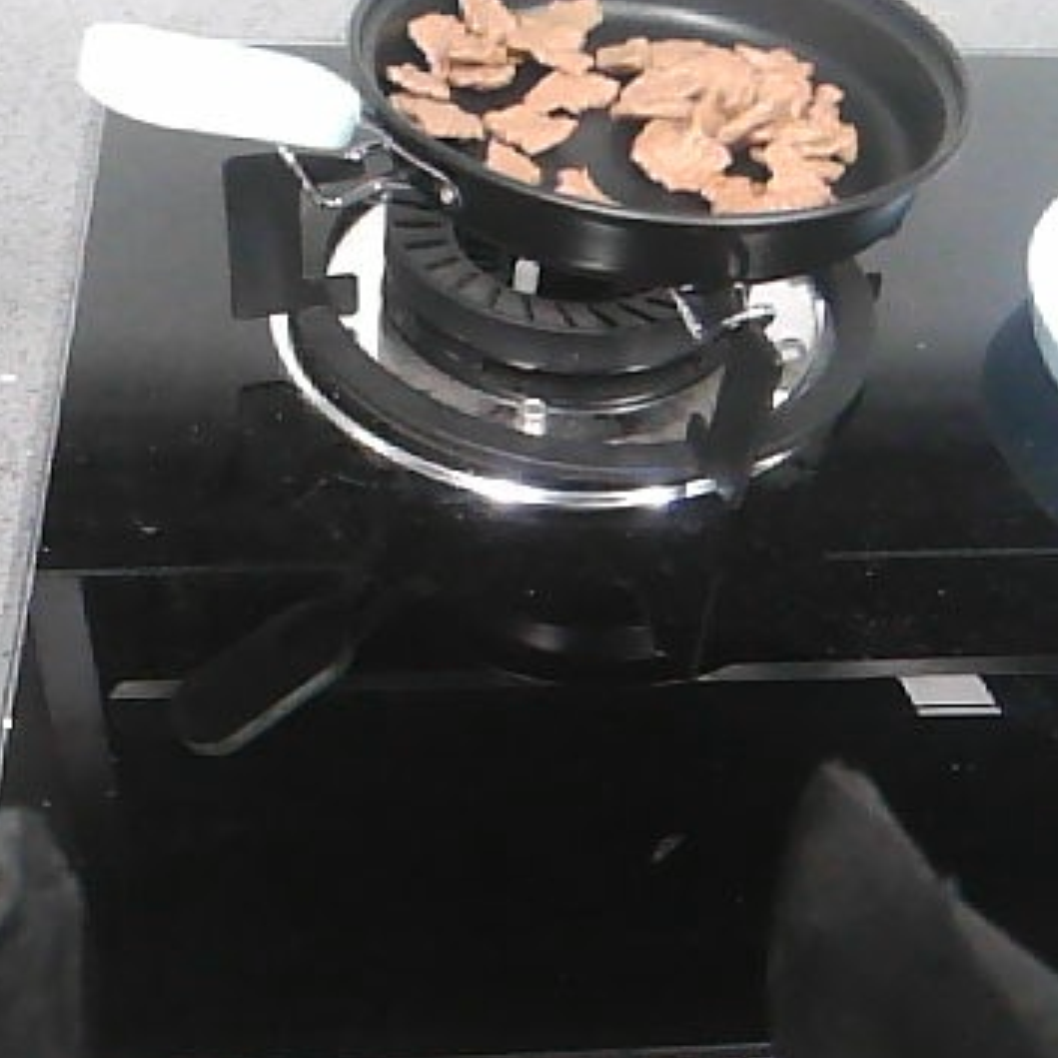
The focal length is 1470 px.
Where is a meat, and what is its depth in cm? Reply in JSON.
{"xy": [534, 130], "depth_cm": 39.7}
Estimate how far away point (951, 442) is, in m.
0.425
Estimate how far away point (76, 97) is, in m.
0.533
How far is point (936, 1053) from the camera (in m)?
0.088
